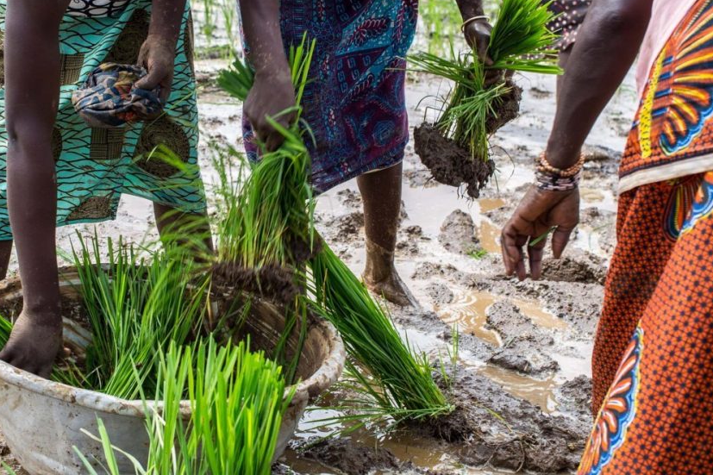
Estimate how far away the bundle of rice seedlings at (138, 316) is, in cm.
212.7
